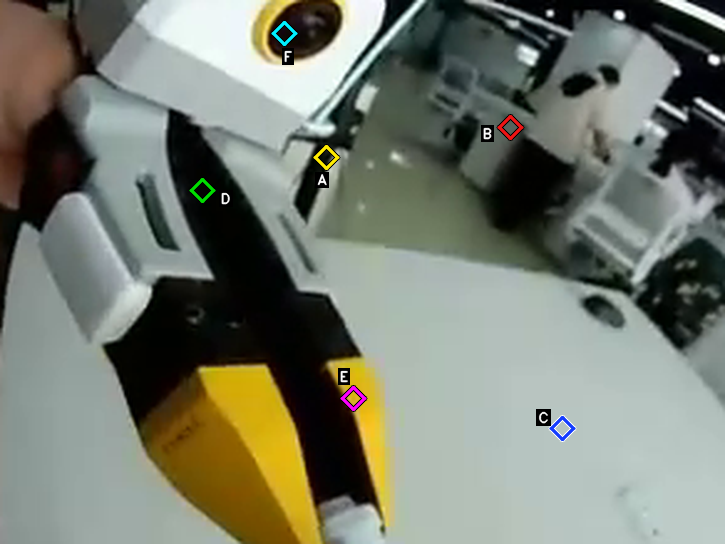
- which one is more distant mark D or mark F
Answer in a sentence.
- Mark D lies farther out.
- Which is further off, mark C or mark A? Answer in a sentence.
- Mark A is further.
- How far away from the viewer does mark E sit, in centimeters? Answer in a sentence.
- The camera is 12.8 cm from mark E.
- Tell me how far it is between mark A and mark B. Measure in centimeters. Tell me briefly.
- roughly 343.6 cm
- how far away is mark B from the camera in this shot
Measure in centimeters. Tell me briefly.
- Maybe 387.7 cm.
